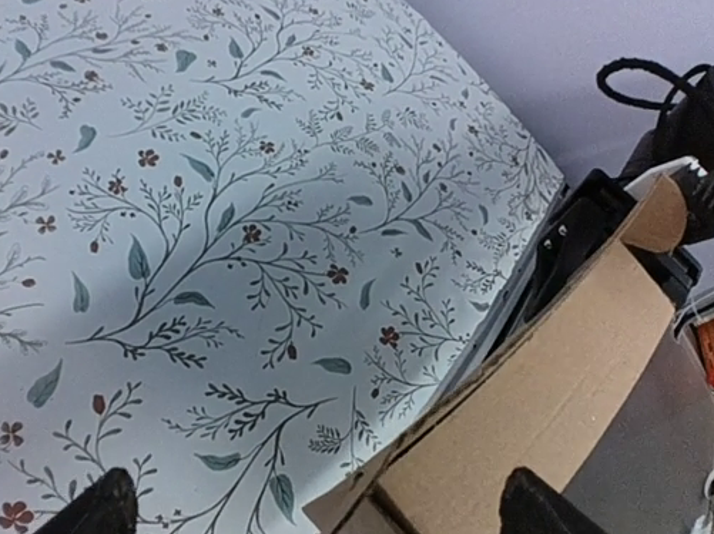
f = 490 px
Distance from the claw tips to the cardboard @ x=412, y=520 is estimated at 0.050 m.
